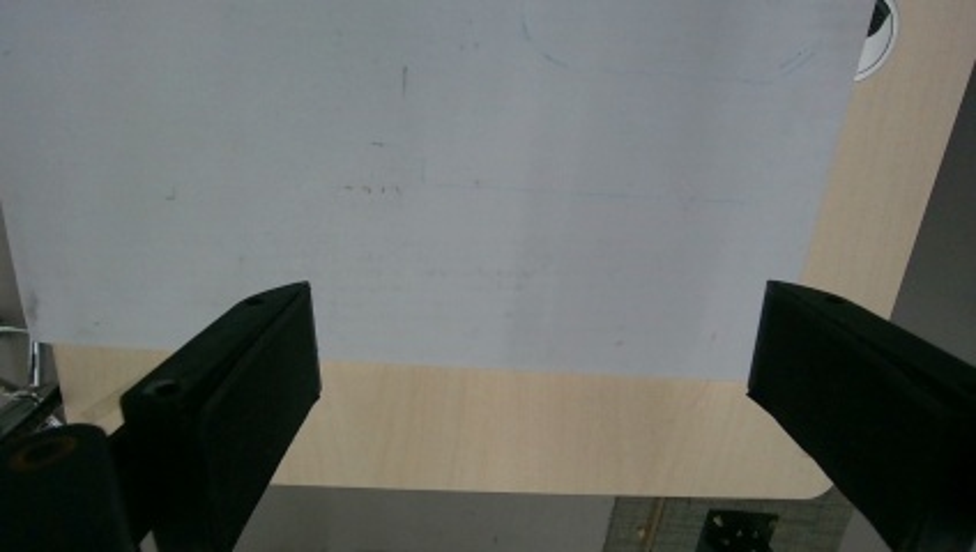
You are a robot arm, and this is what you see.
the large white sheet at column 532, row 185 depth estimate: 0.307 m
